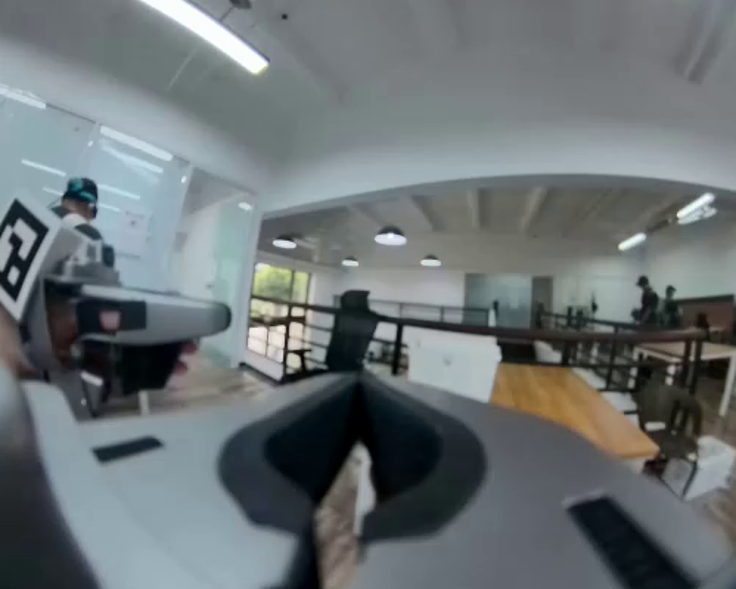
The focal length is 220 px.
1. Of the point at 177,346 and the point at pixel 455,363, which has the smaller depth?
The point at 177,346.
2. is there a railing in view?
Yes, a dark railing runs across the middle of the view.
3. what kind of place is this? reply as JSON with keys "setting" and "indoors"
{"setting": "office or workspace", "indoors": true}
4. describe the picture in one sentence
A wide-angle view past grey and black gripper jaws shows a bright room with white walls, glass panels, desks, chairs and a few people in the background, plus a handheld device with a black-and-white marker on the left.
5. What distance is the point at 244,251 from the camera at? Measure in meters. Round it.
2.6 m.
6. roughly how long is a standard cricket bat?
Just under 1 m
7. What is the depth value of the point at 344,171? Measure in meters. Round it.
2.2 m.
